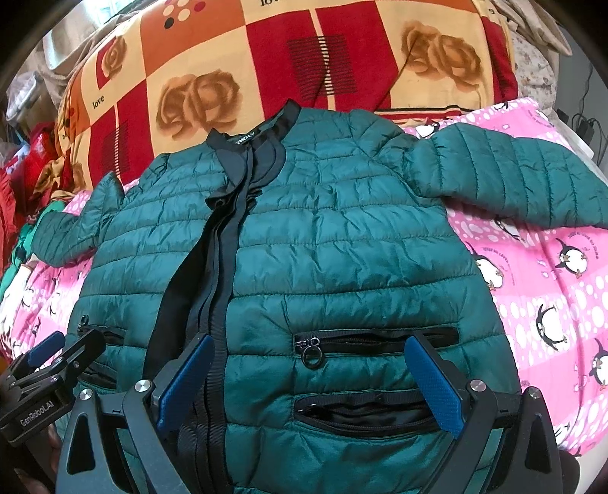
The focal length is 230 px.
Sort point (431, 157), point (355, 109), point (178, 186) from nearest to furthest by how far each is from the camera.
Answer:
1. point (431, 157)
2. point (178, 186)
3. point (355, 109)

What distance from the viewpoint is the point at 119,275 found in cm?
19.8

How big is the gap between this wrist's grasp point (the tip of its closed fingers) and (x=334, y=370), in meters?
0.028

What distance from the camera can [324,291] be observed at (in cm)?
16.1

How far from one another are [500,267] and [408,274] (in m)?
0.127

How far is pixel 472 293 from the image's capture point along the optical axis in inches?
5.53

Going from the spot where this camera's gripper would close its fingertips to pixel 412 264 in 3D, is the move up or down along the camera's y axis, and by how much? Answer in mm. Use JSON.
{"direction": "up", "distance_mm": 41}

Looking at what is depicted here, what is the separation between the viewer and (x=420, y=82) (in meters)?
0.292

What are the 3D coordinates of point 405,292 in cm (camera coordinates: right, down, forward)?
(6.8, 1.5, 15.2)

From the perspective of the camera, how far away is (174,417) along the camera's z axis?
6.1 cm

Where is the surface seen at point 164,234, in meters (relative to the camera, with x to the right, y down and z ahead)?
(-0.155, -0.038, 0.221)

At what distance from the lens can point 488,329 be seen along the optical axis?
12.5cm

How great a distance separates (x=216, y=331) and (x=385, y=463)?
0.139 metres

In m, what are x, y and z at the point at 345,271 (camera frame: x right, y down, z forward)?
(0.028, 0.002, 0.166)

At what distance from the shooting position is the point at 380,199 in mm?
219

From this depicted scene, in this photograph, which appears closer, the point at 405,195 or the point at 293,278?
the point at 293,278

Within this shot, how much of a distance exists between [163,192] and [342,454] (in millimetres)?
357

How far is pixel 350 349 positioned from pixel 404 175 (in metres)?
0.194

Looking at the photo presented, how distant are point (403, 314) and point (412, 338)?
4.4 cm

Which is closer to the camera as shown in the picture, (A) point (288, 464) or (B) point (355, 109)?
(A) point (288, 464)

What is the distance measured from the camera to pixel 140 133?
1.200 ft

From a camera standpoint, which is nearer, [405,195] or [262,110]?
[405,195]

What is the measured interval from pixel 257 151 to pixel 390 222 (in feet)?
0.721

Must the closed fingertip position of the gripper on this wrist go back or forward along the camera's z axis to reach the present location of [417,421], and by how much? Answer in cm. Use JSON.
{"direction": "back", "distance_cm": 2.6}

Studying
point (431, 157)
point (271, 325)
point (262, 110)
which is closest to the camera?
point (271, 325)

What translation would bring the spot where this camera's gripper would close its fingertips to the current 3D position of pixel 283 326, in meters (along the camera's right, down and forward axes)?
(-0.016, 0.000, 0.020)

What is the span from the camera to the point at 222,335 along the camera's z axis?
0.493 feet
